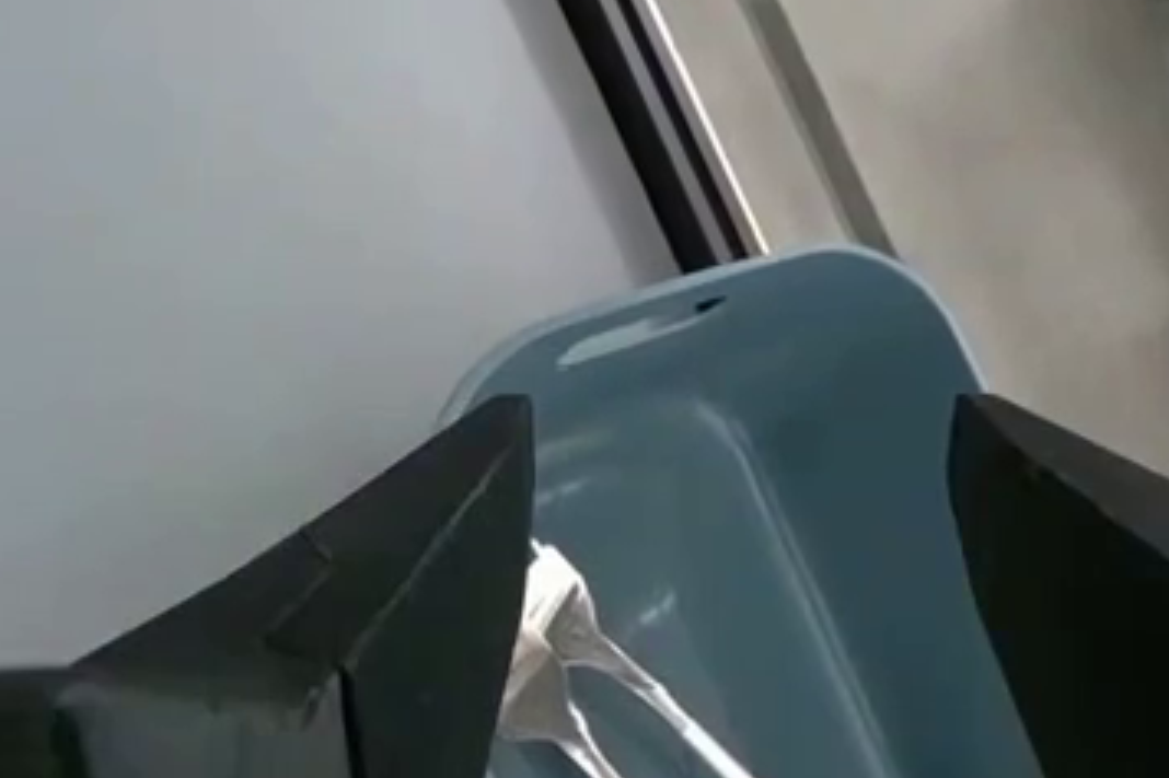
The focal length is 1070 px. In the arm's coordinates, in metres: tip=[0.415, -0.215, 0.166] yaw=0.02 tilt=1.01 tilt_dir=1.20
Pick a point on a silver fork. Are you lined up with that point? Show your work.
Silver fork: pixel (553, 615)
Going straight down, the gripper lands at: (334, 679)
Gap right in the picture ≈ 0.042 m
Gap up in the picture ≈ 0.015 m
Picture right, in the arm's axes = (cos(yaw), sin(yaw)) = (cos(0.02), sin(0.02)) = (1.000, 0.020)
Picture up, in the arm's axes = (-sin(yaw), cos(yaw)) = (-0.020, 1.000)
Move = gap right × picture right + gap up × picture up = 0.042 × (1.000, 0.020) + 0.015 × (-0.020, 1.000) = (0.042, 0.016) m
New position = tip + move = (0.415, -0.215) + (0.042, 0.016) = (0.457, -0.199) m
Distance to move = √(0.042² + 0.016²) = 0.045 m
Lined up (within 0.02 m)? 0.045 ≥ 0.02, so no
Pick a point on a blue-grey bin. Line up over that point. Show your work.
Blue-grey bin: pixel (773, 389)
Going straight down, the gripper lands at: (334, 679)
Gap right in the picture ≈ 0.098 m
Gap up in the picture ≈ 0.079 m
Picture right, in the arm's axes = (cos(yaw), sin(yaw)) = (cos(0.02), sin(0.02)) = (1.000, 0.020)
Picture up, in the arm's axes = (-sin(yaw), cos(yaw)) = (-0.020, 1.000)
Move = gap right × picture right + gap up × picture up = 0.098 × (1.000, 0.020) + 0.079 × (-0.020, 1.000) = (0.096, 0.081) m
New position = tip + move = (0.415, -0.215) + (0.096, 0.081) = (0.511, -0.134) m
Distance to move = √(0.096² + 0.081²) = 0.126 m
Lined up already (within 0.02 m)? 0.126 ≥ 0.02, so no
